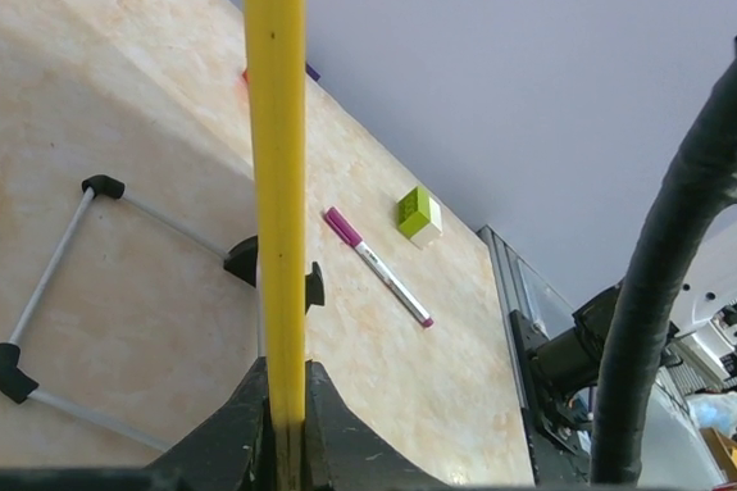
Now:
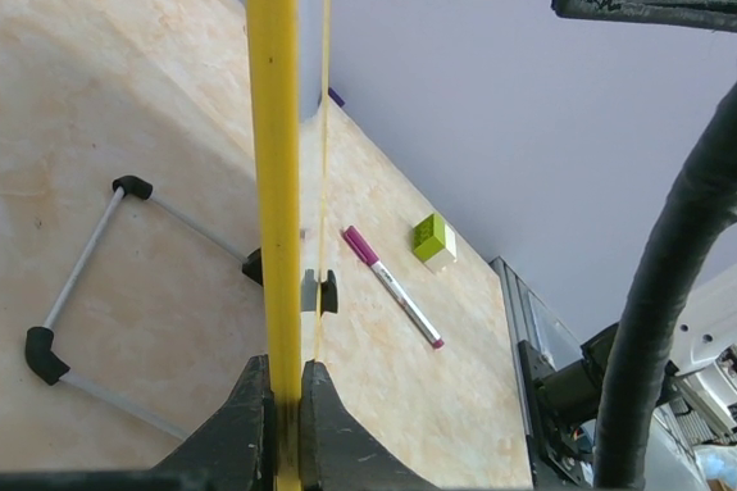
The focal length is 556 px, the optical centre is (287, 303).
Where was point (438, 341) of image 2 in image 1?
[428, 320]
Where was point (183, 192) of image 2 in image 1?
[153, 187]
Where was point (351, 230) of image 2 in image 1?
[332, 211]
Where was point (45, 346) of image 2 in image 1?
[11, 364]
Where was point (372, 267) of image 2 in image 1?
[356, 248]
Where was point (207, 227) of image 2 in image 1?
[179, 222]
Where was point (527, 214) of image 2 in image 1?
[513, 180]
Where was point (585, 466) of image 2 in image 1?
[581, 434]
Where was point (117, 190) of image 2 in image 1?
[86, 191]
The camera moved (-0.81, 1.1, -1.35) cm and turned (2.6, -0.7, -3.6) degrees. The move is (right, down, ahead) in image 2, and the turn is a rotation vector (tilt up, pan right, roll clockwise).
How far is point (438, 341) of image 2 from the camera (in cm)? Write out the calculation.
Match in image 1: (428, 320)
Lens distortion: small
Corrected for the turn = (428, 320) rotated by (-2.6, 0.7, 3.6) degrees = (434, 354)
Shift in y = 354 − 341 = 13 px
Pixels from centre = 354 − 303 = 51 px
Depth = (focal length × move down − pixels from centre × move ahead) / shift = (556 × 1.1 − 51 × (-1.35)) / 13 = (611.6 − (-68.85)) / 13 = 680.45 / 13 = 52.3 cm
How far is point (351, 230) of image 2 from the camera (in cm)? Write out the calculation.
Match in image 1: (332, 211)
Lens distortion: small
Corrected for the turn = (332, 211) rotated by (-2.6, 0.7, 3.6) degrees = (343, 240)
Shift in y = 240 − 230 = 10 px
Pixels from centre = 240 − 303 = -63 px
Depth = (focal length × move down − pixels from centre × move ahead) / shift = (556 × 1.1 − (-63) × (-1.35)) / 10 = (611.6 − 85.05) / 10 = 526.55 / 10 = 52.7 cm
